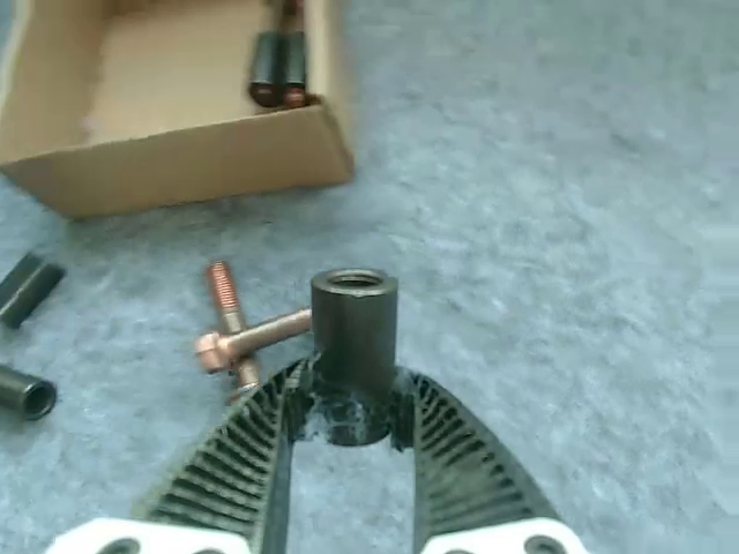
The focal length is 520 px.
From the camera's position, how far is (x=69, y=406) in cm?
22.1

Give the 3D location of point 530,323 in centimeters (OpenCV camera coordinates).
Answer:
(5.7, 1.8, 20.0)

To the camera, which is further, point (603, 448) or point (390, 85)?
point (390, 85)

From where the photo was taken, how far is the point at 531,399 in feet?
0.621

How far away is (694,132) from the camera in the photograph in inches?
8.64

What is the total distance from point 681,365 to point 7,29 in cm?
43.3

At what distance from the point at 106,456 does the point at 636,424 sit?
0.660 ft

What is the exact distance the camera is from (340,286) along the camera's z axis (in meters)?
0.109

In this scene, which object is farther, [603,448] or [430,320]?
[430,320]

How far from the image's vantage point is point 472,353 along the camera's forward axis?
7.86 inches

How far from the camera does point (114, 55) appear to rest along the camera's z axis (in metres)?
0.302

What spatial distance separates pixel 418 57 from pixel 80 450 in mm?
236

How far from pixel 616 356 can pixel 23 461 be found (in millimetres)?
239

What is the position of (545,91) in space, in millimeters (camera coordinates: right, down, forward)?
(75, -86, 241)

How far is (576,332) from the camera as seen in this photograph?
196mm

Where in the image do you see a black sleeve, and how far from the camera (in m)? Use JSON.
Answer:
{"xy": [355, 317], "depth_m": 0.105}

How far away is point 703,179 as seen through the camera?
0.211 metres

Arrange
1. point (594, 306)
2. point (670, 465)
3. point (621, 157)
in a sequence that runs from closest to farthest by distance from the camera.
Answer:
point (670, 465)
point (594, 306)
point (621, 157)
